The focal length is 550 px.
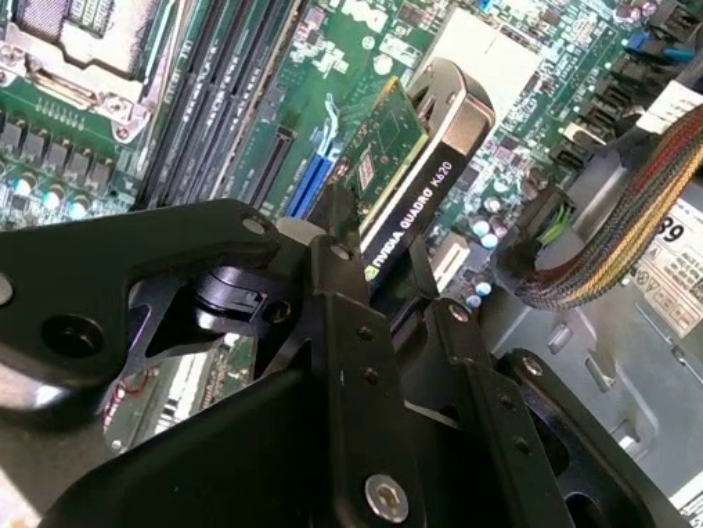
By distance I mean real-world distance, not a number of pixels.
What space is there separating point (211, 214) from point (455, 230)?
0.637ft

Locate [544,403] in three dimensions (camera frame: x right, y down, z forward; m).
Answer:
(0.039, 0.028, 0.111)

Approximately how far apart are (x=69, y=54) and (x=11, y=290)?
0.205 m

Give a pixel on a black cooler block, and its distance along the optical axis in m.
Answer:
(436, 164), 0.129 m

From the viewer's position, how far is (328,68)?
241 millimetres

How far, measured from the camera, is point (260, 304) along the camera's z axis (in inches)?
4.44

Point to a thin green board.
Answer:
(381, 144)

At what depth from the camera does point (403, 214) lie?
0.445 ft

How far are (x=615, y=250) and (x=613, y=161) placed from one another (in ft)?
0.208

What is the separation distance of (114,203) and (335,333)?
0.216 m

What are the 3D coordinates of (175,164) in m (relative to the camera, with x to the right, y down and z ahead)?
(-0.083, -0.047, 0.256)

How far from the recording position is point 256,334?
0.389 feet

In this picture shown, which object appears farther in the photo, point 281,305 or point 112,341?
point 281,305

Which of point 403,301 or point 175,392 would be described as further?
point 175,392

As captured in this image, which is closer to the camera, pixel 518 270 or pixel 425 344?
pixel 425 344

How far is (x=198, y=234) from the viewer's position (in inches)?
3.89

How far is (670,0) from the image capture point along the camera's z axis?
23.2 centimetres

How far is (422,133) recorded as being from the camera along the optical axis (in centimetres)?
13.0

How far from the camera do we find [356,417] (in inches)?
2.95
